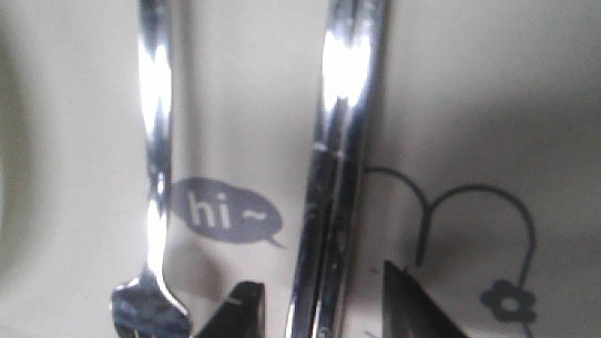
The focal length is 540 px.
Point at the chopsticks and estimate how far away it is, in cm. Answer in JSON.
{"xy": [336, 163], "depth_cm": 12.2}
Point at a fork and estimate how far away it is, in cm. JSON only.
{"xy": [153, 141], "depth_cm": 13.4}
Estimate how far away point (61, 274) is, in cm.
16.9
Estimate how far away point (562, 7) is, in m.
0.097
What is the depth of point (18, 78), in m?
0.141
